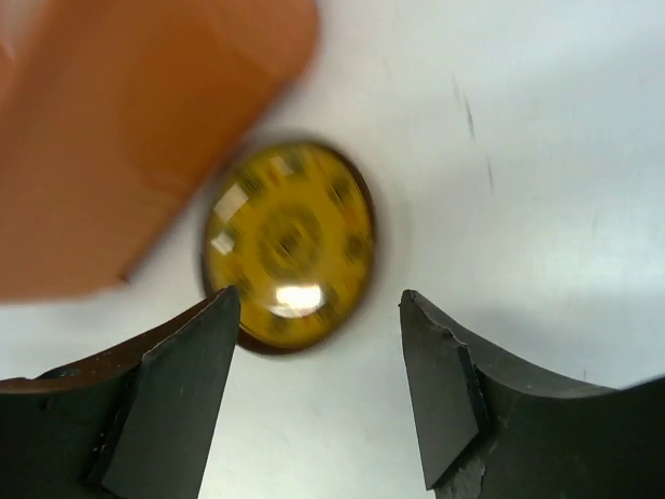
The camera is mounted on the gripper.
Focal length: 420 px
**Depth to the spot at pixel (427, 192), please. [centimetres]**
Looks like 24.7 centimetres.

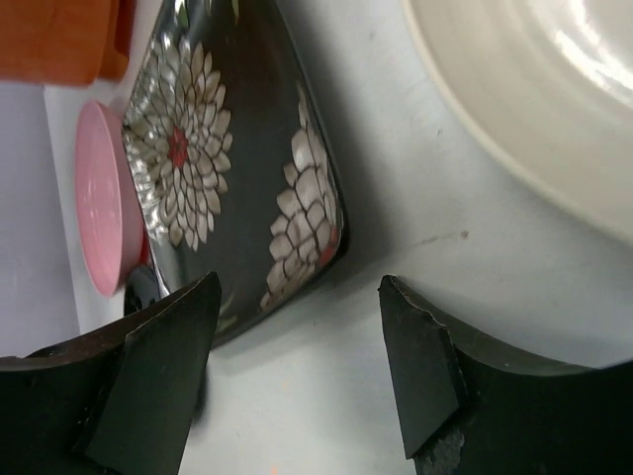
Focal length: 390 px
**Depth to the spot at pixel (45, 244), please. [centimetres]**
Looks like 73.0 centimetres.

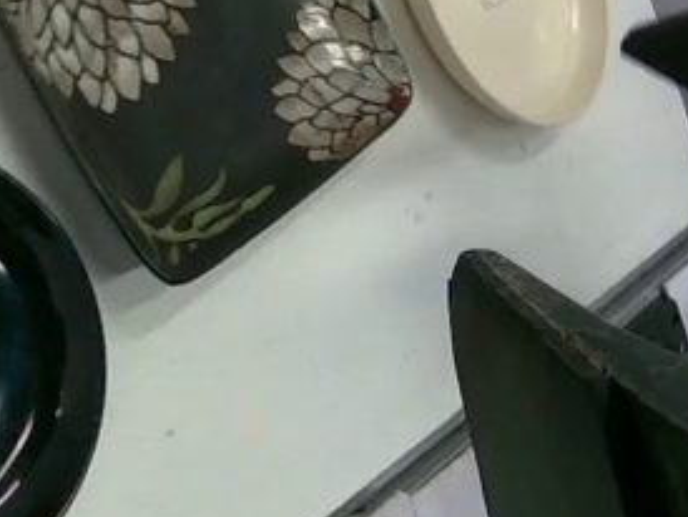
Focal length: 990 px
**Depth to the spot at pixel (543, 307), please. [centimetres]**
Looks like 11.8 centimetres.

